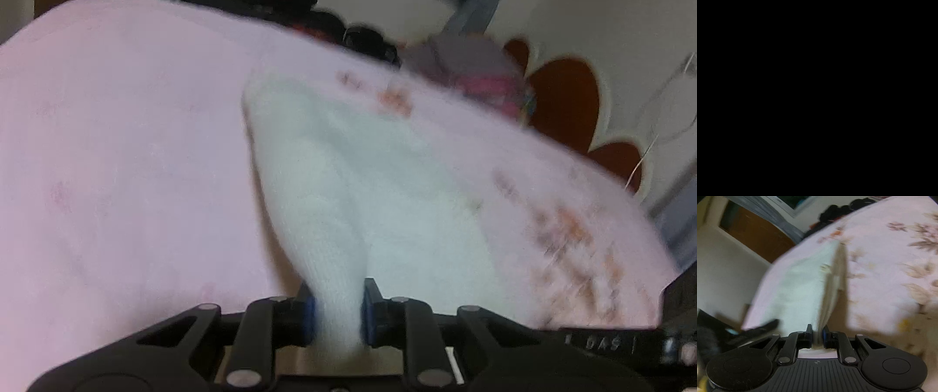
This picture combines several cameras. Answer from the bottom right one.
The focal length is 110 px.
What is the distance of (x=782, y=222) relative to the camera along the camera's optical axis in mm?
1488

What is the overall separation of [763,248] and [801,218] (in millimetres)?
1071

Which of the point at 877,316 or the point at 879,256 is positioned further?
the point at 879,256

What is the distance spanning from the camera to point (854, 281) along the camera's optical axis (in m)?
0.20

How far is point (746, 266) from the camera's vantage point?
198.5 centimetres

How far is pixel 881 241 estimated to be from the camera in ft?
0.63

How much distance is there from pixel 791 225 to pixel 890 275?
2.01 meters

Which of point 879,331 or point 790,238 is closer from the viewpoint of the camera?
point 879,331

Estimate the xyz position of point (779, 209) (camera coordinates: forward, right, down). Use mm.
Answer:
(1374, -650, -1555)

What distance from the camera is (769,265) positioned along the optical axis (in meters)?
2.44

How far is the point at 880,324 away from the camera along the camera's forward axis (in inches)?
5.08

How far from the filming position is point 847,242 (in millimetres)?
274

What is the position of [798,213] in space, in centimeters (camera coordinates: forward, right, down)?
(146.2, -32.2, -147.4)

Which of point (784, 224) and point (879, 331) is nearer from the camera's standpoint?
point (879, 331)

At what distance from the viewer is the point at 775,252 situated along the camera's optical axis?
2.12 metres

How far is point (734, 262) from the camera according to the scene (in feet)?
5.75

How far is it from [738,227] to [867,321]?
272.0cm

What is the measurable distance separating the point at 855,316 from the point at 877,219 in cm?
29.6

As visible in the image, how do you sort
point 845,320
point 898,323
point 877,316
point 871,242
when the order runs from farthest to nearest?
point 871,242, point 845,320, point 877,316, point 898,323

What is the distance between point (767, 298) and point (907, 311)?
1.529 feet

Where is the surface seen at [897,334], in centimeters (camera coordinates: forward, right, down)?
(10.8, 10.0, 4.3)

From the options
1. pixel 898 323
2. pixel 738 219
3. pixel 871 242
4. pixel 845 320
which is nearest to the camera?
pixel 898 323

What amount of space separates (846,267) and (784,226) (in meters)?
1.86
